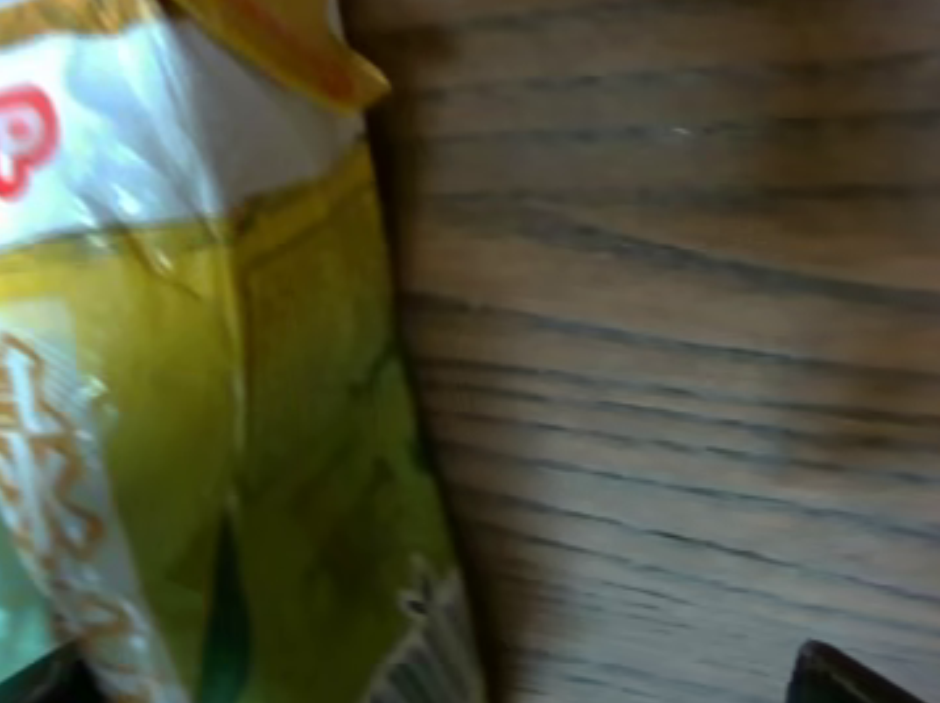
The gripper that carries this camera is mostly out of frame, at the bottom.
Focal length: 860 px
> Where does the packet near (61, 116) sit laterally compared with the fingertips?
3.2 centimeters to the left
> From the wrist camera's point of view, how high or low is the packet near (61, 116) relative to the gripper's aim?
6.1 centimeters up
